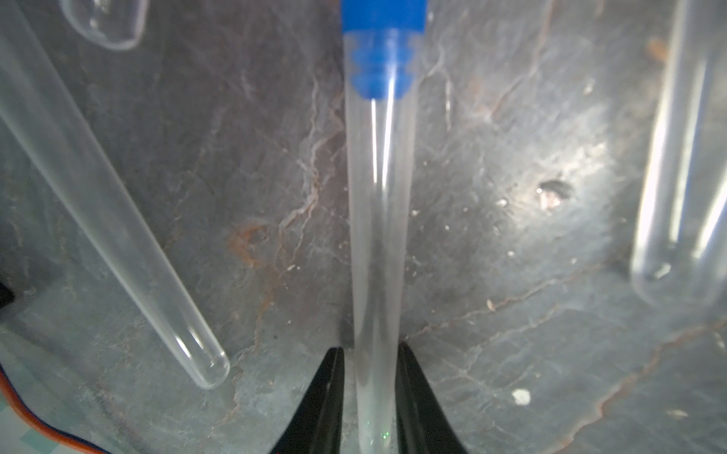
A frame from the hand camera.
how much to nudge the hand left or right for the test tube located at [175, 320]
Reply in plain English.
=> The lateral offset of the test tube located at [175, 320] from the gripper fingertips is 3.3 inches to the left.
